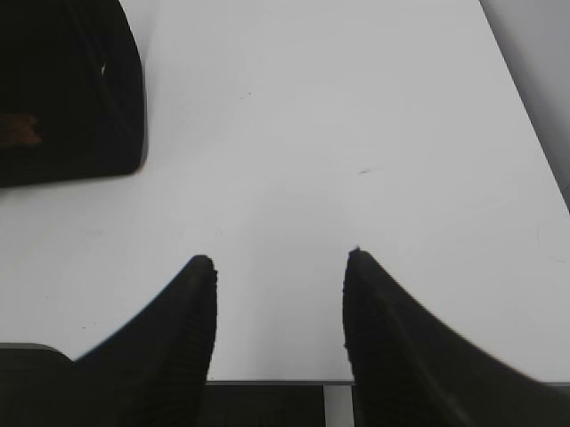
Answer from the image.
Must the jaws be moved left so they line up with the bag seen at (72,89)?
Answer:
yep
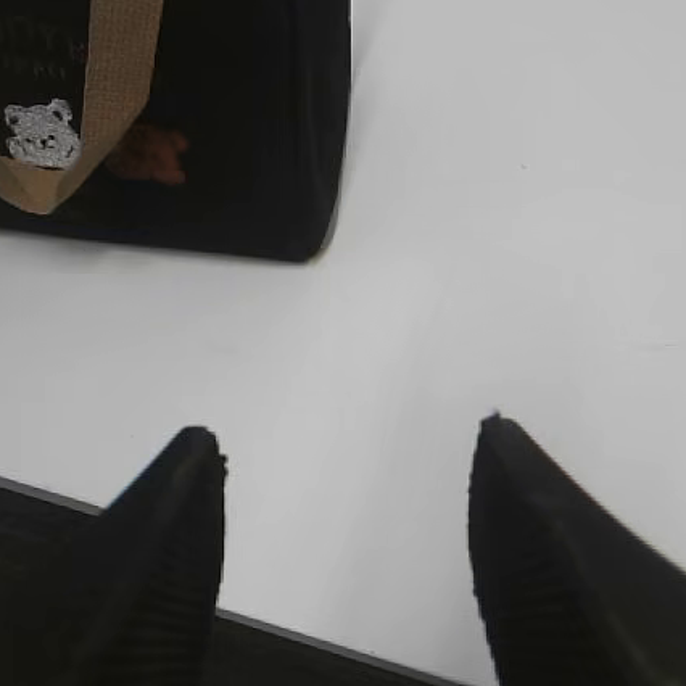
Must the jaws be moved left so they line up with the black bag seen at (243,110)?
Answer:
yep
